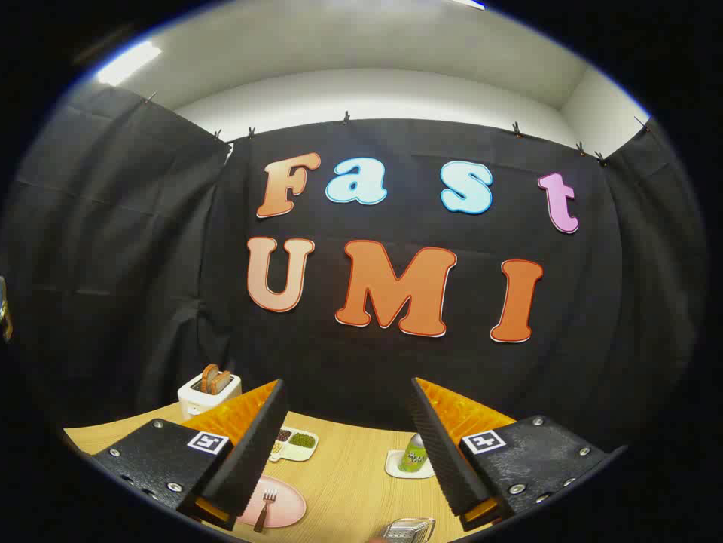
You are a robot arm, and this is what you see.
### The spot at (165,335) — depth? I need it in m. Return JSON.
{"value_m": 0.80}

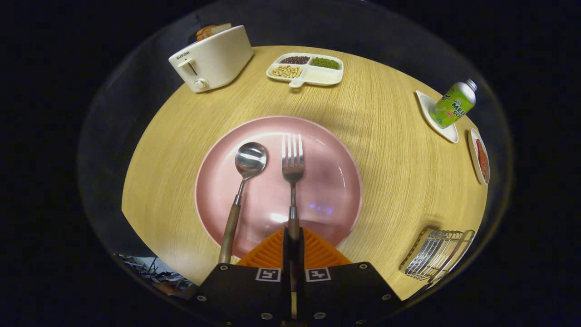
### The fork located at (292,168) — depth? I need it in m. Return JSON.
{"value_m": 0.19}

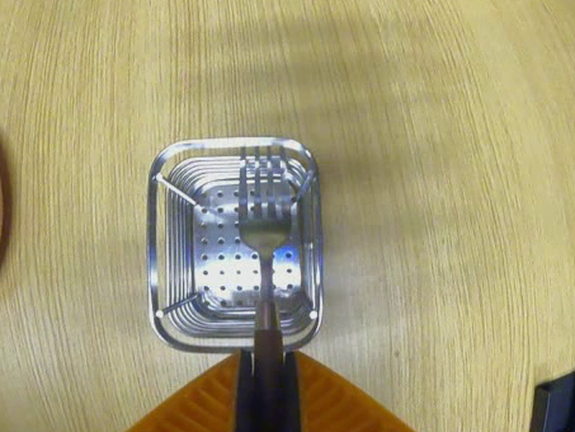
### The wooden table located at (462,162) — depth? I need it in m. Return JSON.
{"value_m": 0.30}

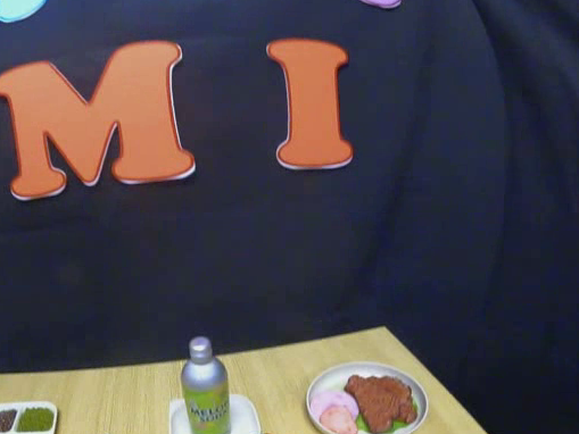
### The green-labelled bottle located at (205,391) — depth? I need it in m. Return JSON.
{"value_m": 0.43}

